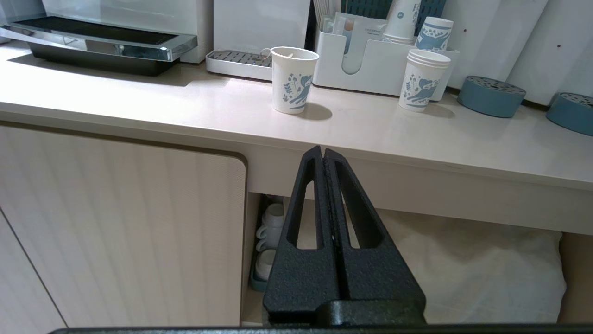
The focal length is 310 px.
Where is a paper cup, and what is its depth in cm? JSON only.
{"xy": [402, 16], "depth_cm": 61.8}
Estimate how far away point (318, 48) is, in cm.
58.3
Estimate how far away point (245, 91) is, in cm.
54.9
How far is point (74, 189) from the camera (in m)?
0.47
